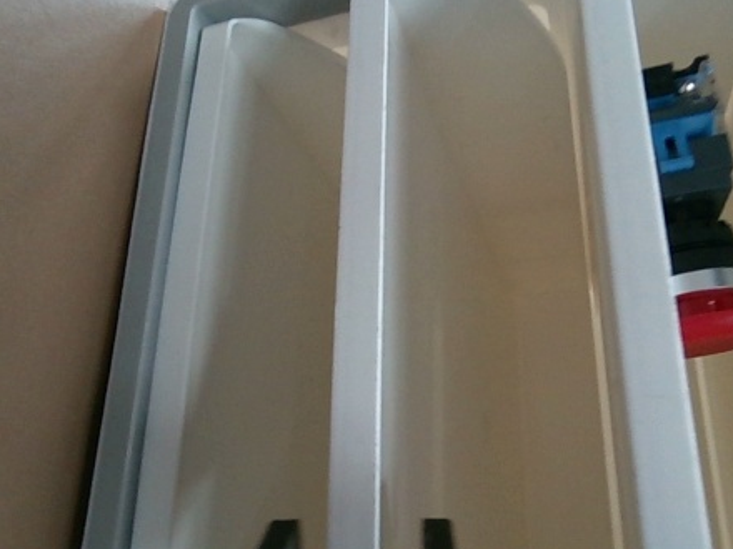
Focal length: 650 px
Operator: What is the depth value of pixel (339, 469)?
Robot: 148 mm.
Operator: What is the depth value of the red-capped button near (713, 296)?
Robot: 160 mm.
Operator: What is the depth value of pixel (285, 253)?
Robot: 245 mm.
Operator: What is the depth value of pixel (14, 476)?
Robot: 160 mm.
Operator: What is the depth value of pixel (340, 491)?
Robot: 145 mm.
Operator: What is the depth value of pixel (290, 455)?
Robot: 229 mm.
